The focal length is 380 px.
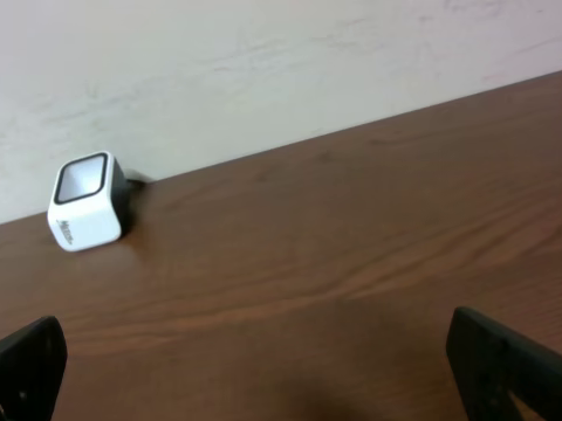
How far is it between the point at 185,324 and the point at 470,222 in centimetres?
27.3

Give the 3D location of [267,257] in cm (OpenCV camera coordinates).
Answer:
(-1.4, 4.7, 38.1)

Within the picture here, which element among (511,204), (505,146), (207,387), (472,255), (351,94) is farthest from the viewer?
(351,94)

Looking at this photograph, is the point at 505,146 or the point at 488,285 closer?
the point at 488,285

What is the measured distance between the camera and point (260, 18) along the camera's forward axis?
1.679 feet

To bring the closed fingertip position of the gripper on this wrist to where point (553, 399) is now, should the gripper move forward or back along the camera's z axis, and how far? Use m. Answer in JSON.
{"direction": "back", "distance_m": 0.029}

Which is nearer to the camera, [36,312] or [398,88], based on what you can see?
[36,312]

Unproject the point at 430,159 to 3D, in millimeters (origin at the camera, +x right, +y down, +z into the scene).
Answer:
(178, -61, 471)

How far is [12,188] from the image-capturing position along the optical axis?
0.588 metres

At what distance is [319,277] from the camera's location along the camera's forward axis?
34.3 centimetres

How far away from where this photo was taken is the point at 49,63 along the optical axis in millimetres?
504

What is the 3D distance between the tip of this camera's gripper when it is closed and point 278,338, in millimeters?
212

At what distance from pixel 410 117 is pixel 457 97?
84mm

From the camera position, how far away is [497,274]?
0.305 metres

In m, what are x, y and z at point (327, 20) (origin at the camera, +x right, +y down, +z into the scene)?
(0.062, -0.261, 0.524)

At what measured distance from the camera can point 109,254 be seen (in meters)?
0.456

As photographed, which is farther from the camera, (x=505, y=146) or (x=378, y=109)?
(x=378, y=109)

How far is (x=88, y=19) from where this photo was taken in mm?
484

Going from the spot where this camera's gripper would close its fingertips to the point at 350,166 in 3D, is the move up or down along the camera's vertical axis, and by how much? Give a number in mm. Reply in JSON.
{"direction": "up", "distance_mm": 91}

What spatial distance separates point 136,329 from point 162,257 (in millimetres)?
102

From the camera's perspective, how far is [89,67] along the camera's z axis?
0.513m

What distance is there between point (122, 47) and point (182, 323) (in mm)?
394

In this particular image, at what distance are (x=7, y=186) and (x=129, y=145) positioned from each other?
0.221 meters

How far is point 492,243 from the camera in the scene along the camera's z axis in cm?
33.2

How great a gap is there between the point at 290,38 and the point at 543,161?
340 mm

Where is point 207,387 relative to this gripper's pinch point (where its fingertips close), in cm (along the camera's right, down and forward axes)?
(-4.5, 9.5, 17.8)

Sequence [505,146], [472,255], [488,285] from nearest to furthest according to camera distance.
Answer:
[488,285]
[472,255]
[505,146]
